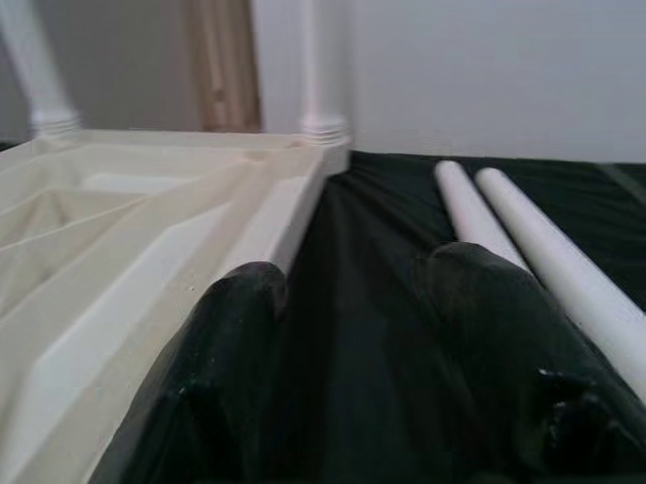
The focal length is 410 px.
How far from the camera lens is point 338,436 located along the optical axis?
0.633 ft

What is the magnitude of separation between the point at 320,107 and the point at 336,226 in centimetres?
14.7

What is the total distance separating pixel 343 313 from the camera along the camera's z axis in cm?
27.5

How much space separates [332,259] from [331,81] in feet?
0.73

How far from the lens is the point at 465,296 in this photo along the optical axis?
0.08m

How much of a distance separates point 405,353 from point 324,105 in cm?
30.7

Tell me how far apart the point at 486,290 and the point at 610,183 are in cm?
48.3

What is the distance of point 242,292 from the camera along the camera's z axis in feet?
0.25

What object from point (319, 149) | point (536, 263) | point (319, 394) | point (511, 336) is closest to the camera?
point (511, 336)

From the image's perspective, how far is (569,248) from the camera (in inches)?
11.94

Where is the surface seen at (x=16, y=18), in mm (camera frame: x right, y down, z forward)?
(-345, -245, 459)

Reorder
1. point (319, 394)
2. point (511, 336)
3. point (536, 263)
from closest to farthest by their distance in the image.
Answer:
point (511, 336) < point (319, 394) < point (536, 263)

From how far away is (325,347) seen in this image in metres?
0.24

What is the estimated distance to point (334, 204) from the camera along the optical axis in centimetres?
43.8

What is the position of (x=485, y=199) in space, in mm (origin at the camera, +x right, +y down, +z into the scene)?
(159, -38, 406)

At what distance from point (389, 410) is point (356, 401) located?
0.66 inches

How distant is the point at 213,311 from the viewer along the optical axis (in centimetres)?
7.2

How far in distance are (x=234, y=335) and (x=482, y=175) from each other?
410 mm

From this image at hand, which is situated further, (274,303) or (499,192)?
(499,192)

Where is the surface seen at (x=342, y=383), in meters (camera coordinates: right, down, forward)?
(0.010, 0.079, 0.221)

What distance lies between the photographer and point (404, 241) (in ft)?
1.20

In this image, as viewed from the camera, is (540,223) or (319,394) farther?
(540,223)
